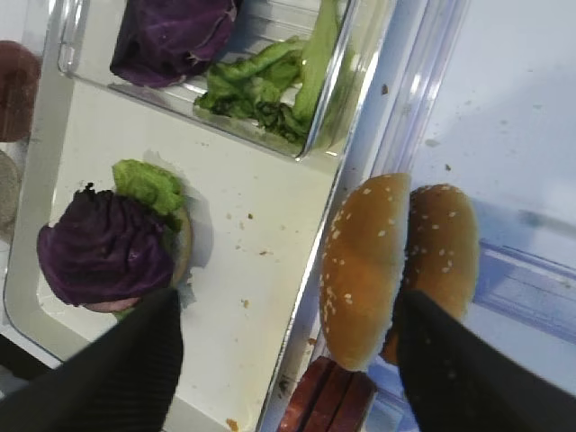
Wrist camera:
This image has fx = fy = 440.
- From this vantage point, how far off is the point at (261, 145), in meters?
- 0.290 m.
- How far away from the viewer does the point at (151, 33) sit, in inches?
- 11.5 in, roughly.
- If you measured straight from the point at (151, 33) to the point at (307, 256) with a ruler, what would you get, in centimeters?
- My estimate is 18.0 cm.
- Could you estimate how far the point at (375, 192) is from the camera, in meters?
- It's roughly 0.184 m from the lens.
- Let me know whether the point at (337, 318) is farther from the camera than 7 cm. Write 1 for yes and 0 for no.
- 1
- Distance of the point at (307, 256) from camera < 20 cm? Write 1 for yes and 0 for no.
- 0
